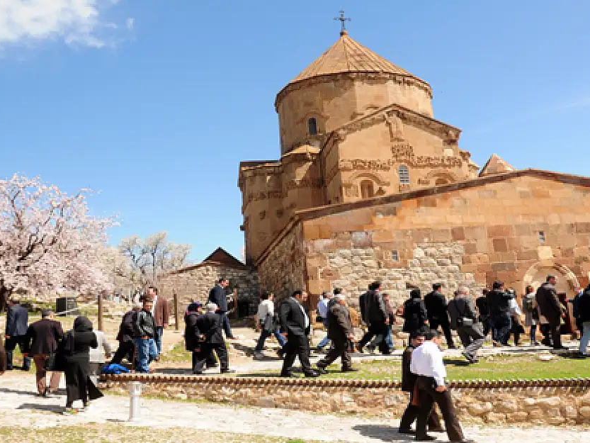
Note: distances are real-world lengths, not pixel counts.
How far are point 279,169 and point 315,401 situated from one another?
21.6 m

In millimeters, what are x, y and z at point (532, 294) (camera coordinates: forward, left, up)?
(14046, -5923, -1819)

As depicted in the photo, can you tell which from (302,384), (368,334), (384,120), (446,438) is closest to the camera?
(446,438)

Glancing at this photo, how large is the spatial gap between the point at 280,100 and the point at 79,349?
24093 millimetres

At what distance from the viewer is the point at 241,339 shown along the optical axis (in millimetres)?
15386

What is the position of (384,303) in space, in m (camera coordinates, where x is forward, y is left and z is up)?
(11.45, -1.80, -1.64)

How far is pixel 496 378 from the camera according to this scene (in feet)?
30.2

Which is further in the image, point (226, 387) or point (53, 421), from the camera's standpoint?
point (226, 387)

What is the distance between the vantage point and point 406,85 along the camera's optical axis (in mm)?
28849

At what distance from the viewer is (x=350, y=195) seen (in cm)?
2424

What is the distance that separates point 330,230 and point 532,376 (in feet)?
27.6

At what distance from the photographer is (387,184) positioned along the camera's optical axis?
24029mm

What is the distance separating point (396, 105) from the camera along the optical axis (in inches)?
956

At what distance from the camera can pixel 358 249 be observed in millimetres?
16733

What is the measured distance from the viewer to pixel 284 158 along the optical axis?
28.9 meters

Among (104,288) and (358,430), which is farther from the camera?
(104,288)

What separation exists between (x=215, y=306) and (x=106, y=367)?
86.2 inches

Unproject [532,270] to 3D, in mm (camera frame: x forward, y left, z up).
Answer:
(16903, -7149, -1466)

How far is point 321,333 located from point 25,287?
1328 cm

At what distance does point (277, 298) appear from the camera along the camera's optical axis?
829 inches

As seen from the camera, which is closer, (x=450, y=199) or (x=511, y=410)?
(x=511, y=410)

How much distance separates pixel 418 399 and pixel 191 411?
12.0ft

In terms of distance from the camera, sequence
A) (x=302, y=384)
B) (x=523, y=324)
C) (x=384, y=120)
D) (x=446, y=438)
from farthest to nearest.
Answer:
1. (x=384, y=120)
2. (x=523, y=324)
3. (x=302, y=384)
4. (x=446, y=438)
